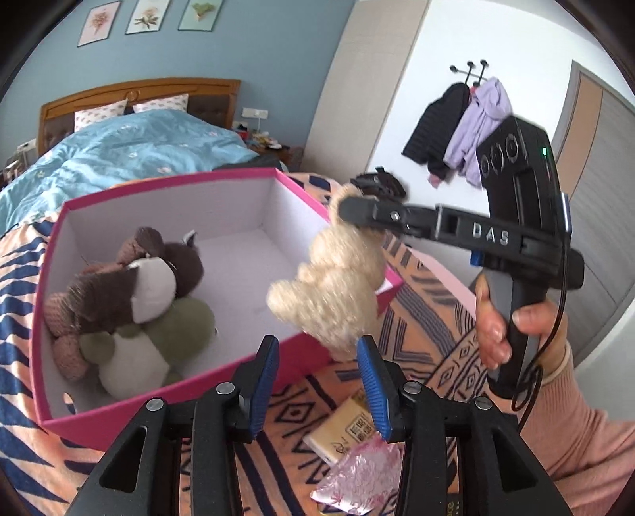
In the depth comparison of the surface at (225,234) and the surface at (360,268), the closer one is the surface at (360,268).
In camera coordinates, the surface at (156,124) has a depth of 1.01 m.
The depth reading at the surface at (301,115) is 1.99 m.
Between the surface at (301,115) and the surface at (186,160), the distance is 1.65 m.
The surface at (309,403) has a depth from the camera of 0.21 m.
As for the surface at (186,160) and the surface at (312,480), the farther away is the surface at (186,160).
